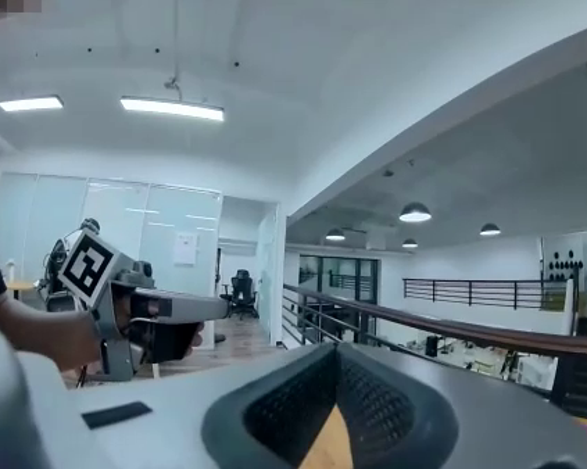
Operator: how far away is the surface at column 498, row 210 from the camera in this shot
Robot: 12.8 ft
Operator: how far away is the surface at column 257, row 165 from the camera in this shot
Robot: 11.1 ft
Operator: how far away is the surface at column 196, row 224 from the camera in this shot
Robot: 9.9 ft
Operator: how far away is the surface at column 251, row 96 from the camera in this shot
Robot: 9.0 ft
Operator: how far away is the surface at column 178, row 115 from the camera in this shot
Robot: 9.1 ft
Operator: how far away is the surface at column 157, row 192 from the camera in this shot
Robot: 9.5 ft
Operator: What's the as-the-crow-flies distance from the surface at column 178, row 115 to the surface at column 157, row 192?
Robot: 3.7 ft
